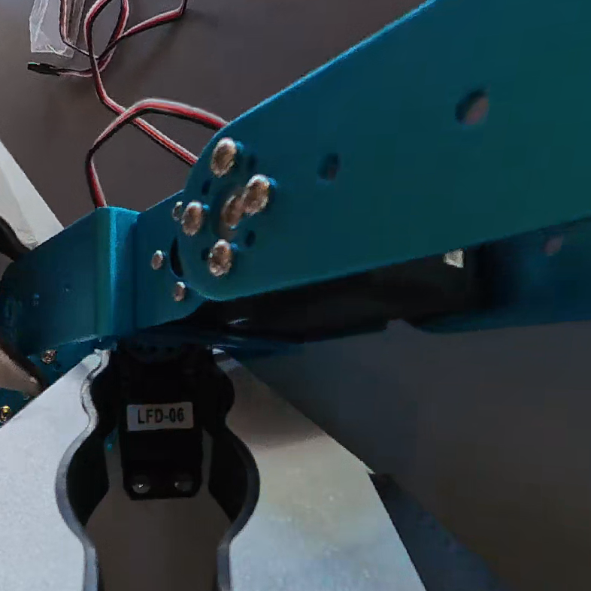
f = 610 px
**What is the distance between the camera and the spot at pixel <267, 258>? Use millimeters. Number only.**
82

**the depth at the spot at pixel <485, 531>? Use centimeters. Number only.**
12.4

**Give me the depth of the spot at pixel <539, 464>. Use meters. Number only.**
0.123

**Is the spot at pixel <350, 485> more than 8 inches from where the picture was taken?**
nope

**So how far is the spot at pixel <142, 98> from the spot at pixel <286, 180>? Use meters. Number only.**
0.173

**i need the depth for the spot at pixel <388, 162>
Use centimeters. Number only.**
6.9

